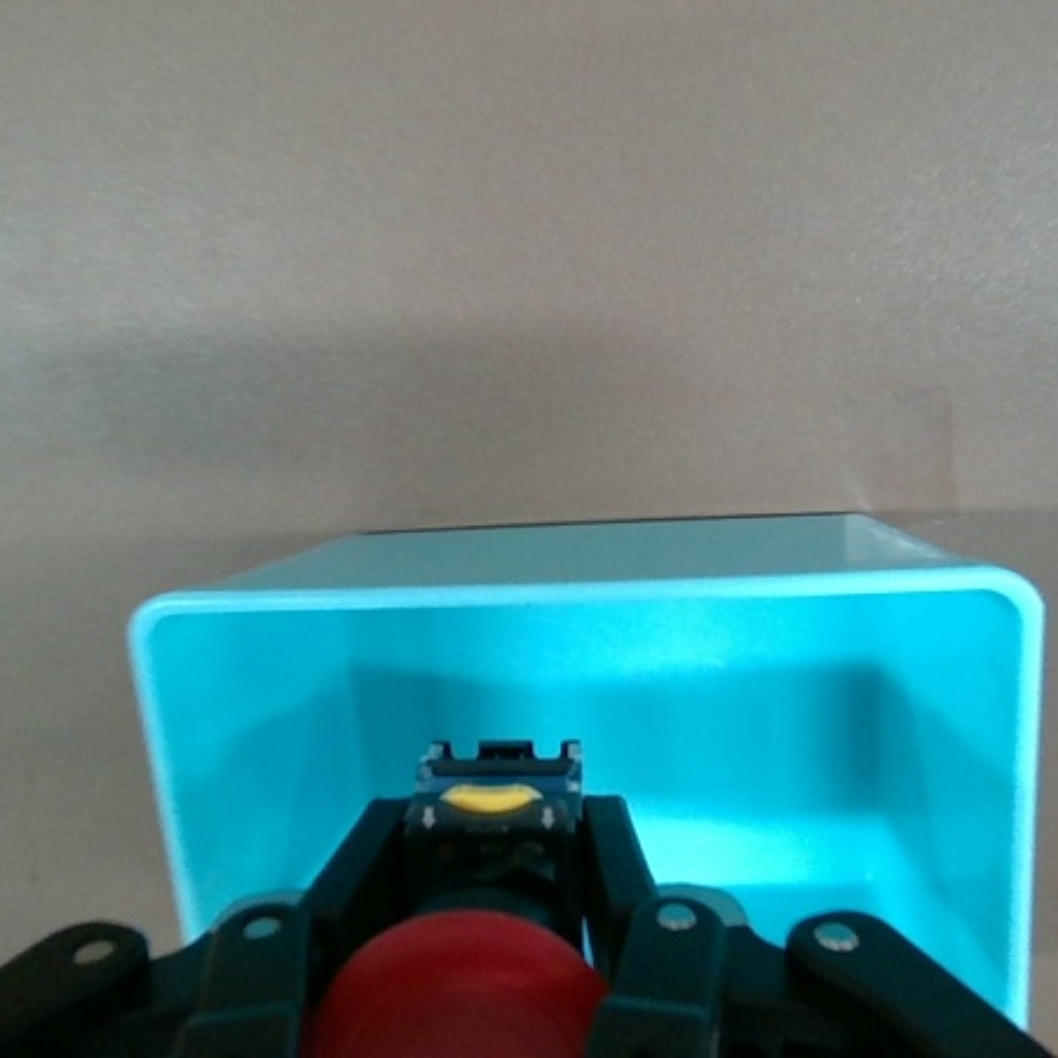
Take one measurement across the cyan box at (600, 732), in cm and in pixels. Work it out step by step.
Physical span ≈ 14.2 cm
Edges: (140, 685), (1036, 778)
Span in pixels = √((1036 − 140)² + (778 − 685)²) = 901 px
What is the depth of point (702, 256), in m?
0.197
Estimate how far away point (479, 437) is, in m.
0.210
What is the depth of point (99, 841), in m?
0.246
